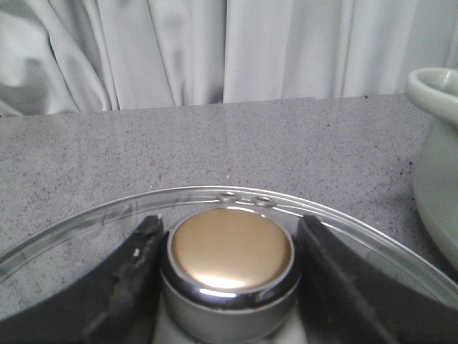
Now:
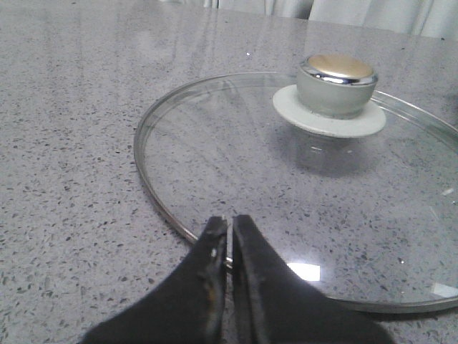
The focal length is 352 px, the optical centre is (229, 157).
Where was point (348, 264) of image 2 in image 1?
out of view
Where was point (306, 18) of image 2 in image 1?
[220, 102]
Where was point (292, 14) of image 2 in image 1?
[204, 100]
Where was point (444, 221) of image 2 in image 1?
out of view
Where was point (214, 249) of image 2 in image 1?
on the gripper
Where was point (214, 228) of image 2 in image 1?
on the gripper
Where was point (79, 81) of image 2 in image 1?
out of view
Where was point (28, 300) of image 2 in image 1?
out of view
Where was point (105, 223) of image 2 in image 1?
out of view
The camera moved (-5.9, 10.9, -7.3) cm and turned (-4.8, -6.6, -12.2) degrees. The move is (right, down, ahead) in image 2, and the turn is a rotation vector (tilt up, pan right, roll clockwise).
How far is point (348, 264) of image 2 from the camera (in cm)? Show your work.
Match in image 1: out of view, so can't triangulate
Estimated depth ≈ 17.3 cm
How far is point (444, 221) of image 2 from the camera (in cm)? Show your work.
Match in image 1: out of view, so can't triangulate
Estimated depth ≈ 20.7 cm
